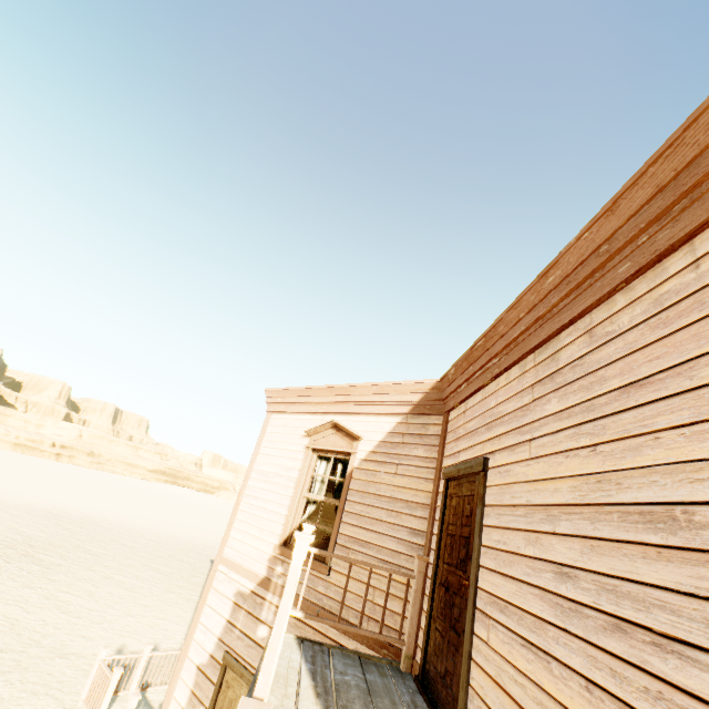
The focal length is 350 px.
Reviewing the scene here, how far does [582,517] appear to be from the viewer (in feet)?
6.65

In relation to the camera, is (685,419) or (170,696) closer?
(685,419)

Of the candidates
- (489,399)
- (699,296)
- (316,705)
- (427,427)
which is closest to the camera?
(699,296)

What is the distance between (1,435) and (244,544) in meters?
97.4

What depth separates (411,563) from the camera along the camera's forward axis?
4.55 meters

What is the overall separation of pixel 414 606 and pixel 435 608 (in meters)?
0.47

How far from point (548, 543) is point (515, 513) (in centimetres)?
47

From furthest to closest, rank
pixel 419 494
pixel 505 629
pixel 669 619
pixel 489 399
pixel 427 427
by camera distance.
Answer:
pixel 427 427, pixel 419 494, pixel 489 399, pixel 505 629, pixel 669 619

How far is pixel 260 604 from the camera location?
5.73 metres

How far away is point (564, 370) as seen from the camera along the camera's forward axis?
8.45 ft

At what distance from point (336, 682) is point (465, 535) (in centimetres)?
174

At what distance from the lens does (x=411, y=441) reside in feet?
17.7

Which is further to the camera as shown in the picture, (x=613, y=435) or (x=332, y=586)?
(x=332, y=586)

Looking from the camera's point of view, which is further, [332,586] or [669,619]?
[332,586]

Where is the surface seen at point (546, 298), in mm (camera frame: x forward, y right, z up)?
(2887, 1565, 456)

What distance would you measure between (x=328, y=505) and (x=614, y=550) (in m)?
7.91

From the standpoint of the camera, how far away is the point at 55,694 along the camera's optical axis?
7.71m

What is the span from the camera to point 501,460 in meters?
3.17

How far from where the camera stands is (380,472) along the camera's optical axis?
548cm

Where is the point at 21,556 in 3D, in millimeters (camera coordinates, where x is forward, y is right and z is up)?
(15289, -14357, -8720)

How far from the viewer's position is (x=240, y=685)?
528 centimetres

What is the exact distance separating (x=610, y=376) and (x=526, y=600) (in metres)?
1.55

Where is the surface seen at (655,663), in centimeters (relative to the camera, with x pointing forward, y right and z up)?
(143, 121, -125)
